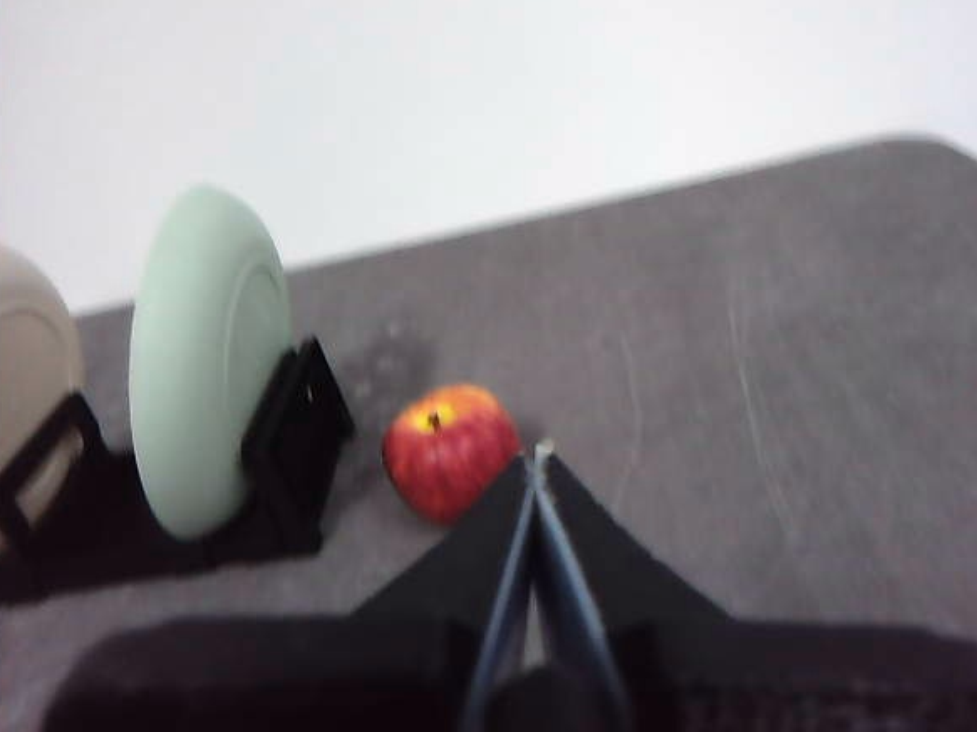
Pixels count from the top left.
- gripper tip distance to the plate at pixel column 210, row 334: 10.9 inches
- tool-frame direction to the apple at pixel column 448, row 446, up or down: down
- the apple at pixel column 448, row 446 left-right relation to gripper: left
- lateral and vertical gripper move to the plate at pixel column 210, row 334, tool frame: 6.1 inches left, 2.4 inches down
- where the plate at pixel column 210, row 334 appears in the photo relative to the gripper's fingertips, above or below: above
